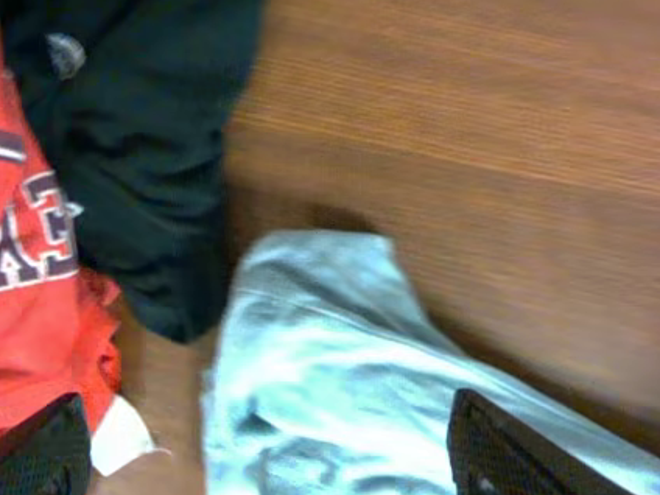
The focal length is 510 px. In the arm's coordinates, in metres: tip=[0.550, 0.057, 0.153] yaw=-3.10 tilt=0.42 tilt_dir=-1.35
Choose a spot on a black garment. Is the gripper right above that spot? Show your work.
Black garment: pixel (157, 14)
Going straight down, the gripper lands at: (291, 307)
Gap right in the image ≈ -0.056 m
Gap up in the image ≈ 0.120 m
Image right, in the arm's axes = (cos(yaw), sin(yaw)) = (cos(-3.10), sin(-3.10)) = (-0.999, -0.042)
Image up, in the arm's axes = (-sin(yaw), cos(yaw)) = (0.042, -0.999)
Move = gap right × image right + gap up × image up = -0.056 × (-0.999, -0.042) + 0.120 × (0.042, -0.999) = (0.061, -0.118) m
New position = tip + move = (0.550, 0.057) + (0.061, -0.118) = (0.611, -0.061) m
Length of the move = √(0.061² + (-0.118)²) = 0.133 m
Lined up (within 0.02 m)? 0.133 ≥ 0.02, so no
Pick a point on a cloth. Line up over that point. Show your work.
Cloth: pixel (338, 375)
Going straight down, the gripper lands at: (291, 307)
Gap right in the image ≈ 0.020 m
Gap up in the image ≈ -0.030 m
Image right, in the arm's axes = (cos(yaw), sin(yaw)) = (cos(-3.10), sin(-3.10)) = (-0.999, -0.042)
Image up, in the arm's axes = (-sin(yaw), cos(yaw)) = (0.042, -0.999)
Move = gap right × image right + gap up × image up = 0.020 × (-0.999, -0.042) + (-0.030) × (0.042, -0.999) = (-0.021, 0.029) m
New position = tip + move = (0.550, 0.057) + (-0.021, 0.029) = (0.529, 0.086) m
Length of the move = √((-0.021)² + 0.029²) = 0.036 m
Lined up before moving (within 0.02 m)? 0.036 ≥ 0.02, so no
